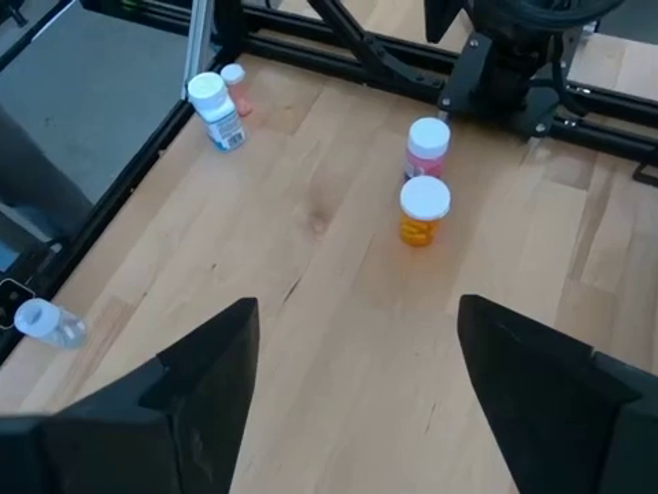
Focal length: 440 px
On the horizontal axis of the image, the gripper is positioned relative to the white cap at (425, 196) on the left.
The correct sideways move for the gripper to line up with the white bottle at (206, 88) is to the left.
The white cap at (425, 196) is the target; the vertical direction the white bottle needs to travel in the image is down.
